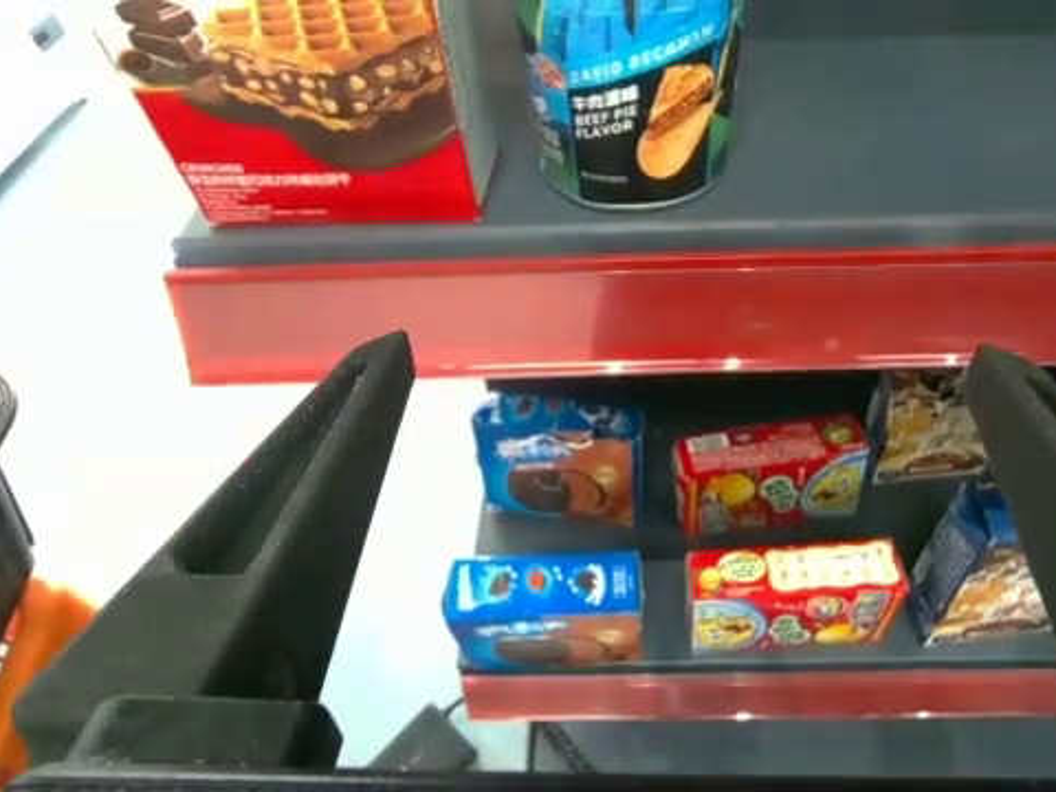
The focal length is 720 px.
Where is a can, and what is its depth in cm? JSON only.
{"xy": [634, 58], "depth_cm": 21.0}
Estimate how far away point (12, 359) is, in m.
1.517
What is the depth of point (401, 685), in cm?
105.7
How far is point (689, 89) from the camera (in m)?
0.220
